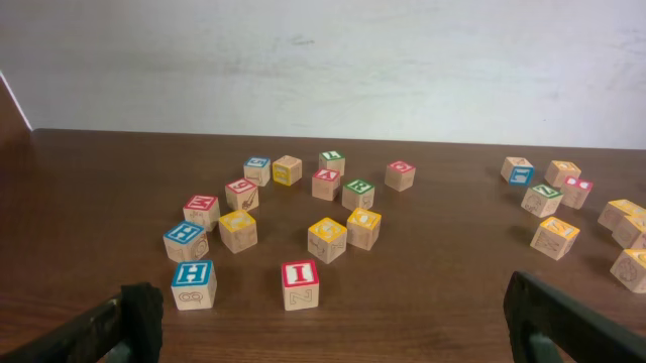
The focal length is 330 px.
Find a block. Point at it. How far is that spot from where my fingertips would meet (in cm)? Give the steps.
Where the fingertips would meet: pixel (320, 297), depth: about 9.5 cm
Block: pixel (325, 182), depth: about 43.7 cm
Ahead = object depth - fingertip depth = 43.7 - 9.5 = 34.2 cm
Right of the fingertips: about 0.3 cm
Down from the fingertips: about -3.4 cm
Straight-line distance = sqrt(ahead^2 + right^2 + down^2) = sqrt(34.2^2 + 0.3^2 + (-3.4)^2) = 34.4 cm
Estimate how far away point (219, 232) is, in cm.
37.8
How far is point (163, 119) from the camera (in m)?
0.623
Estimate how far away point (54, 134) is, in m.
0.608
